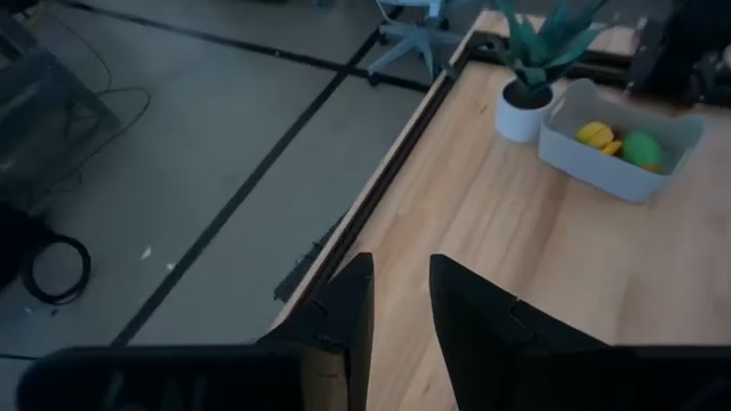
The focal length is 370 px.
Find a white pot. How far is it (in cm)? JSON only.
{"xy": [516, 120], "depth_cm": 63.9}
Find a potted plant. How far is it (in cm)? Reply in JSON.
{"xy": [544, 50], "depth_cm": 54.1}
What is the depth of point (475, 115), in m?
0.731
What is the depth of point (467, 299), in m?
0.076
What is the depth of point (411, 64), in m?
2.258
